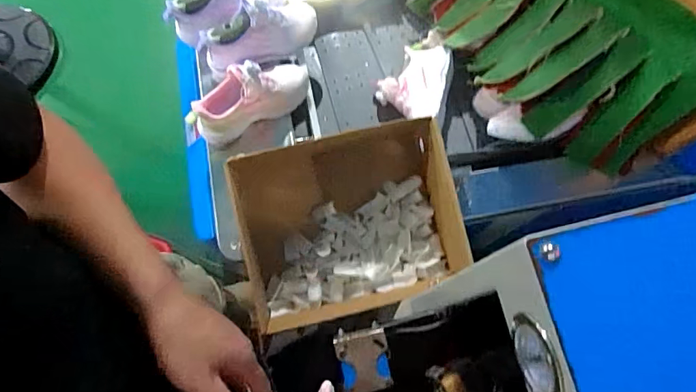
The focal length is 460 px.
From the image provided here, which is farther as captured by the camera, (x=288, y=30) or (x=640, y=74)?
(x=288, y=30)

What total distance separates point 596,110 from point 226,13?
0.640 metres

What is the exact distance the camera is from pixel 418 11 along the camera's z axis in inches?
37.13

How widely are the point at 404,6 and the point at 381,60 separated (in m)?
0.120

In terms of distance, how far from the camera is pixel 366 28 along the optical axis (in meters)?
0.973

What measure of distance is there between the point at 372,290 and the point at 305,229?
0.479 feet

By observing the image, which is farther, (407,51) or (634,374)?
(407,51)

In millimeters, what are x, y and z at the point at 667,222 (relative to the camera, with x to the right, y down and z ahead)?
(173, 14, 264)

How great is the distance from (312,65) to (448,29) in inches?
11.08

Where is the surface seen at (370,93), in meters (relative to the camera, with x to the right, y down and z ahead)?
(0.046, -0.214, 0.963)

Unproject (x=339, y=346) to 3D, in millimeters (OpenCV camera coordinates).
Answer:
(-11, 166, 516)

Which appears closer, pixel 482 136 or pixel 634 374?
pixel 634 374

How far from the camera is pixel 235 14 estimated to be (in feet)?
2.540

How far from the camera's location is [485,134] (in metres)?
0.847

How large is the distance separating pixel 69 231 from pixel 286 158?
1.251 ft

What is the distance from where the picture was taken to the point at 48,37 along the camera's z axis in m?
1.608

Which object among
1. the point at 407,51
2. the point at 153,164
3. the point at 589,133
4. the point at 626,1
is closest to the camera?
the point at 626,1

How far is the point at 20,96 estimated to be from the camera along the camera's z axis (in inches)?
15.03

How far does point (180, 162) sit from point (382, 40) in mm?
1374

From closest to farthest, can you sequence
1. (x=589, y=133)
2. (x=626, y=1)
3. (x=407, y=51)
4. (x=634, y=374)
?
(x=634, y=374) < (x=626, y=1) < (x=589, y=133) < (x=407, y=51)

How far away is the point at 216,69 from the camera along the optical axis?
817 millimetres

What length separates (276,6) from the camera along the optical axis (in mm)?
817

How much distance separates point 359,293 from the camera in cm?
73.7
